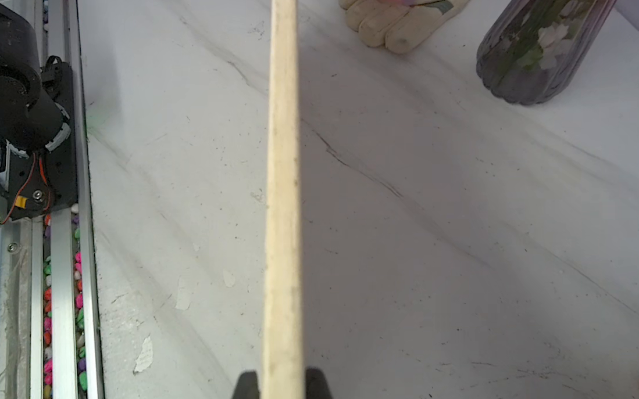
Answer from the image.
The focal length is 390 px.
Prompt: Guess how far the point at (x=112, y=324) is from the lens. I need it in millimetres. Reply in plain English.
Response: The depth of the point at (x=112, y=324) is 357 mm.

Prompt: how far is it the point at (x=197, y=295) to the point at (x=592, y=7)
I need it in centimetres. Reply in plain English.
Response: Going straight from the point at (x=197, y=295) to the point at (x=592, y=7) covers 44.9 cm.

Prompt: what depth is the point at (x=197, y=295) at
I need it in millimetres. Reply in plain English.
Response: The estimated depth of the point at (x=197, y=295) from the camera is 373 mm.

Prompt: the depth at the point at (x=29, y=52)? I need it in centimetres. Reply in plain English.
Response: The distance from the camera to the point at (x=29, y=52) is 33.1 cm.

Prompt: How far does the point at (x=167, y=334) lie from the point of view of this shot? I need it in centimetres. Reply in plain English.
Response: Looking through the camera, the point at (x=167, y=334) is about 35.8 cm away.

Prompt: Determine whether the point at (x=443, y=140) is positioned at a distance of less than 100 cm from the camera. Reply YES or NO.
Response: YES

